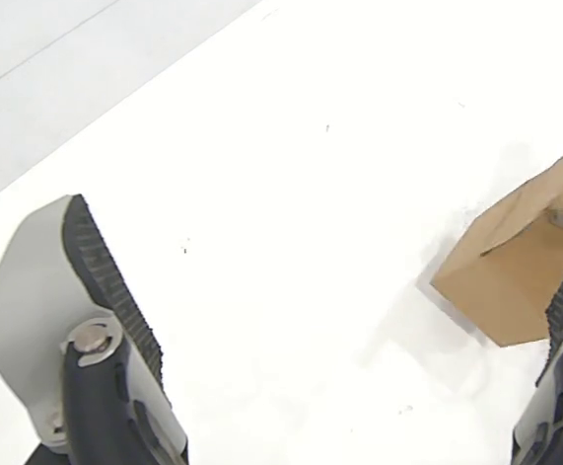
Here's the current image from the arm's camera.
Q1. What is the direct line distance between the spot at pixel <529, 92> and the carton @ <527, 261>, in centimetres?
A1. Roughly 28.7 centimetres.

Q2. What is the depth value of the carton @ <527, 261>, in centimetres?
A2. Approximately 32.2 centimetres.

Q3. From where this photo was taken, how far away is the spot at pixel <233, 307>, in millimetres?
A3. The camera is 384 millimetres from the spot at pixel <233, 307>.

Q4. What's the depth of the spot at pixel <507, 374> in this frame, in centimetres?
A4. Close to 39.2 centimetres.

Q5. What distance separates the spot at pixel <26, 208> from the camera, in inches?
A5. Its depth is about 15.5 inches.

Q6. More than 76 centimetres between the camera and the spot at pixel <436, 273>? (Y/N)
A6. N

